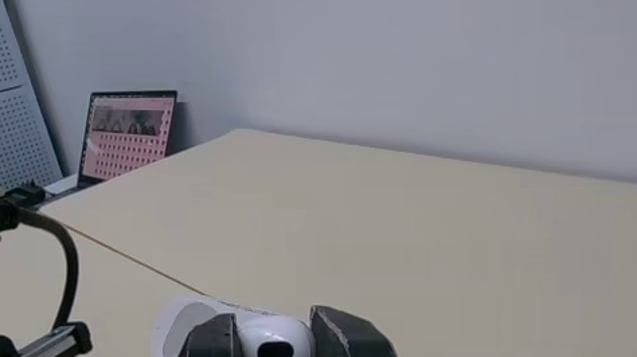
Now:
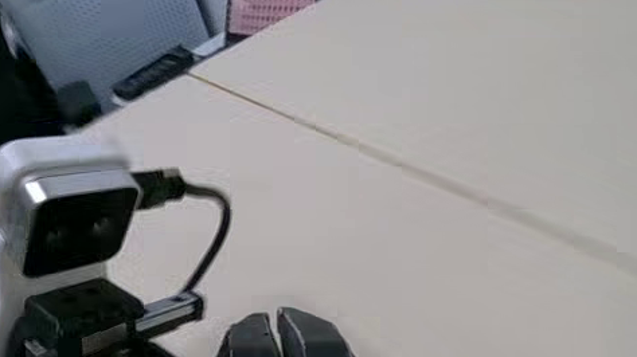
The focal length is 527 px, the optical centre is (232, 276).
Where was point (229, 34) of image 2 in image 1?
[82, 176]
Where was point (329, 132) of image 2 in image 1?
[193, 278]
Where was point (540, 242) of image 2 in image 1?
out of view
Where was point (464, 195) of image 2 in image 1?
hidden
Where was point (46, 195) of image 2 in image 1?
moved
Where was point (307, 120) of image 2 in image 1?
[171, 265]
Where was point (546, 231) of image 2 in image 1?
out of view
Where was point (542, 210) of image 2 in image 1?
out of view
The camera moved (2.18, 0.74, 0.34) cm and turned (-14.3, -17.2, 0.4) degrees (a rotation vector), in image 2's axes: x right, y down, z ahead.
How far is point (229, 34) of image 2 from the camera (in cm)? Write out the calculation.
In image 1: (82, 176)
Lens distortion: small
Without the rotation = (82, 176) rotated by (14.3, 17.2, -0.4) degrees = (238, 37)
Parallax in x = 238 − 229 = 9 px, too small to triangulate
Depth ≈ 112.3 cm
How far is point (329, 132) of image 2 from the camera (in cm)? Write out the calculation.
In image 1: (193, 278)
Lens distortion: small
Without the rotation = (193, 278) rotated by (14.3, 17.2, -0.4) degrees = (355, 141)
Parallax in x = 355 − 329 = 26 px
Pixels from centre = 355 − 232 = 123 px
Depth = (focal length × move right − pixels from centre × move ahead) / parallax = (527 × 2.18 − 123 × 0.34) / 26 = (1148.86 − 41.82) / 26 = 1107.04 / 26 = 42.6 cm
